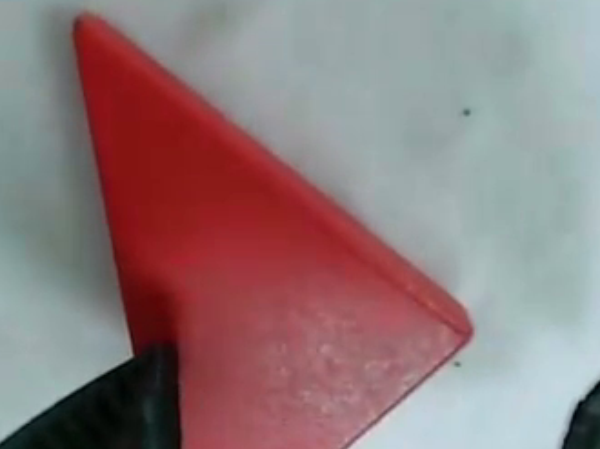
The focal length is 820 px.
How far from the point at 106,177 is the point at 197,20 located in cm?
2.4

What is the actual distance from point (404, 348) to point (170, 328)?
1.31 inches

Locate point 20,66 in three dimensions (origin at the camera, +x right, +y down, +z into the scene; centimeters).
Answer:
(-3.7, -2.1, 10.6)

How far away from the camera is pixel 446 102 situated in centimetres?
11.6

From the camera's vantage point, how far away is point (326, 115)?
0.114 m

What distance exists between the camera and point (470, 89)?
115 mm

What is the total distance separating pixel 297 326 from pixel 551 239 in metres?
0.039

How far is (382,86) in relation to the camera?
0.114 meters

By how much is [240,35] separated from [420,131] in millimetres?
28

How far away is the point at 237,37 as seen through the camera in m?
0.109

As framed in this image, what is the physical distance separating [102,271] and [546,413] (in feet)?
0.241

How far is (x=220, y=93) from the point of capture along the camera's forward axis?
0.111m

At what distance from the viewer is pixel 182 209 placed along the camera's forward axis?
0.110 m

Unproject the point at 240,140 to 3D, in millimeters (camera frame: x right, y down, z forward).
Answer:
(-8, -11, 109)

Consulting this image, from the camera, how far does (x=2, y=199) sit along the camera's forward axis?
4.45 inches

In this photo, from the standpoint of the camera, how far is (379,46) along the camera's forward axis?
112mm

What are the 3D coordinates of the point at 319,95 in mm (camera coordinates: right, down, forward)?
(2, -17, 113)
